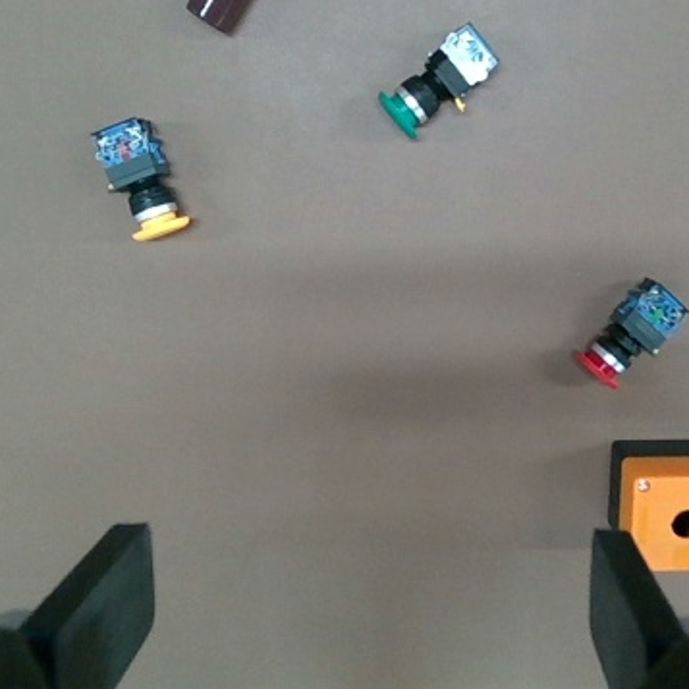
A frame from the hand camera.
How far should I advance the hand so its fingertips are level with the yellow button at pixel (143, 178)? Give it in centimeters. 34.7
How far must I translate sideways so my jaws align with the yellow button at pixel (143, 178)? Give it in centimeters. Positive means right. -17.5
